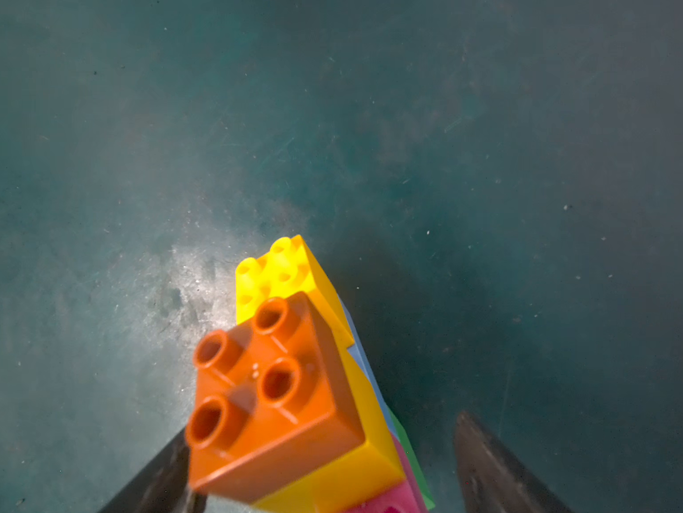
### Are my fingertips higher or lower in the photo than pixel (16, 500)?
higher

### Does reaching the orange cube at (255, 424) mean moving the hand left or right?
left

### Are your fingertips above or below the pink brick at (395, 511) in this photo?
above

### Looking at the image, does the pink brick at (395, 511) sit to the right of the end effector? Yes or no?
yes

